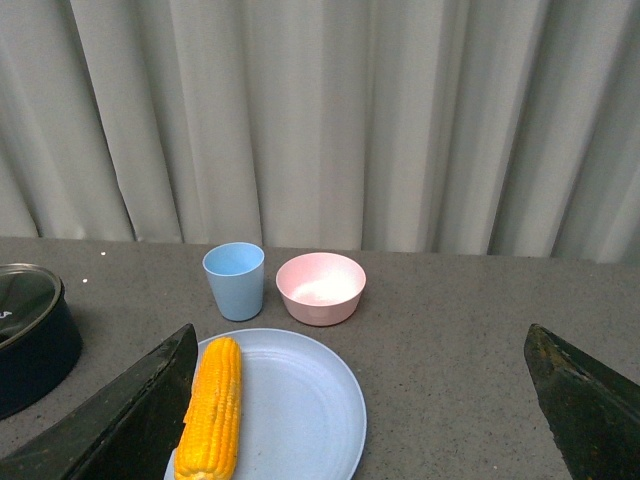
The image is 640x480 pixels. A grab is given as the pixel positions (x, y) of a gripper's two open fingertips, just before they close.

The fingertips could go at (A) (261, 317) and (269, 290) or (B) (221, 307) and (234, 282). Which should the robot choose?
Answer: B

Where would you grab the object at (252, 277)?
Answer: [[203, 294], [272, 284]]

